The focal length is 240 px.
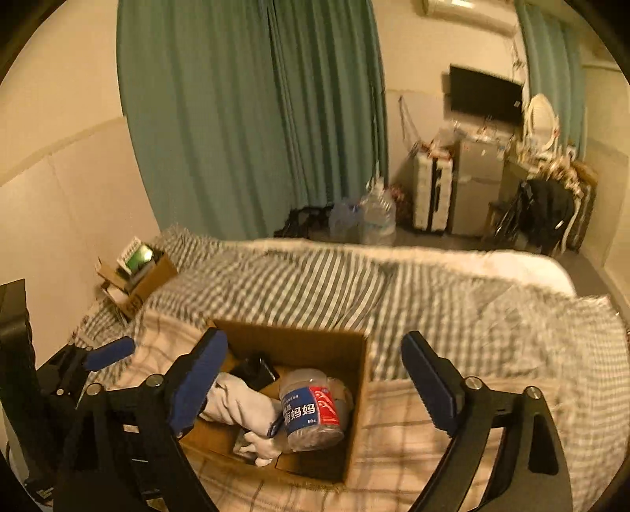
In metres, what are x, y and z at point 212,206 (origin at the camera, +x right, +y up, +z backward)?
(-0.562, 0.314, -1.228)

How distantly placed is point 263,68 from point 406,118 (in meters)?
1.277

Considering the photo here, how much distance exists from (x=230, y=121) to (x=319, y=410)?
5.084ft

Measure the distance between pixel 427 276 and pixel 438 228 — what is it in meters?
1.555

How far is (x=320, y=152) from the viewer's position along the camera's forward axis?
2.115 m

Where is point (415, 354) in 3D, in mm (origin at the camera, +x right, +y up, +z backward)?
(47, -42, -100)

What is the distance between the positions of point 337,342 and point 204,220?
1.124 m

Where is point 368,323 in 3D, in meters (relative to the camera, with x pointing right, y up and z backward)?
(0.091, -0.101, -0.397)

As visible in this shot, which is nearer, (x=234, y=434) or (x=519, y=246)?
(x=234, y=434)

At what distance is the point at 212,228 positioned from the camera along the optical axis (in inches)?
49.06

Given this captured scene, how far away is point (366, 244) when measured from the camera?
1.763 meters

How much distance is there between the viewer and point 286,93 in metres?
1.785

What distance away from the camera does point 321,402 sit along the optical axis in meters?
0.231

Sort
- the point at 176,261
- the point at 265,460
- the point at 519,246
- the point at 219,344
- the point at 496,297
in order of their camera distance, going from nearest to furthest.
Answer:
1. the point at 219,344
2. the point at 265,460
3. the point at 496,297
4. the point at 176,261
5. the point at 519,246

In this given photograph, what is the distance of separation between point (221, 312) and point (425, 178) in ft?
5.502

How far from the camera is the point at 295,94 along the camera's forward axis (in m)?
1.817

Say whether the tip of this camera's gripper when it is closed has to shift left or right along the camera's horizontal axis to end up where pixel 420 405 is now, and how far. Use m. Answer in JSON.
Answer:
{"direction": "right", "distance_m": 0.136}

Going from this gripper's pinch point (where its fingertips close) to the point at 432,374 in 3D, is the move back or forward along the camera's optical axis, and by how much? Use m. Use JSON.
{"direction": "back", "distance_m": 0.045}

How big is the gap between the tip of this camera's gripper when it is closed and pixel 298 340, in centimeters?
19.1

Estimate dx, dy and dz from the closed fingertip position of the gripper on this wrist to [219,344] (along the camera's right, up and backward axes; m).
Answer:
(-0.046, -0.002, 0.024)

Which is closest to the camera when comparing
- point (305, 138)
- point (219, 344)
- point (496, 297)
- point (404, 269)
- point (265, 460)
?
point (219, 344)

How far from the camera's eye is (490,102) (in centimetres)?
128.6

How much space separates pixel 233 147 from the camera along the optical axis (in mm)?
1334

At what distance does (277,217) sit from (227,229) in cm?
72.5

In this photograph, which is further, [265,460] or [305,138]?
[305,138]

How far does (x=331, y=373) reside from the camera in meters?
0.341

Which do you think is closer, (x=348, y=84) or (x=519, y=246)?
(x=519, y=246)
